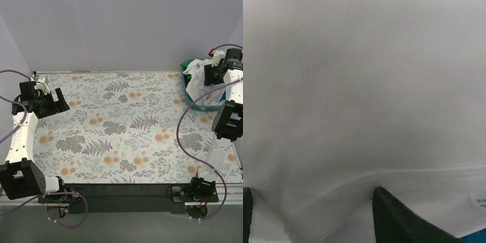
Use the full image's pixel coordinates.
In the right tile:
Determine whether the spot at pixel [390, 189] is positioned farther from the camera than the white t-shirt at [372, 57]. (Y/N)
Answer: Y
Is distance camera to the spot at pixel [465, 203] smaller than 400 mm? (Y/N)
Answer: Y
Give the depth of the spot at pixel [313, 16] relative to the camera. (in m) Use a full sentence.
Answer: The distance between the lens and the spot at pixel [313, 16] is 0.113 m.
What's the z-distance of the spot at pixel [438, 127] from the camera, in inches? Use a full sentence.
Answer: In this image, the depth of the spot at pixel [438, 127] is roughly 5.1 in.
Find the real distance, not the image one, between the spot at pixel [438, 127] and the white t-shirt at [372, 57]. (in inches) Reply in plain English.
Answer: Straight-line distance, the spot at pixel [438, 127] to the white t-shirt at [372, 57]: 1.3 in.
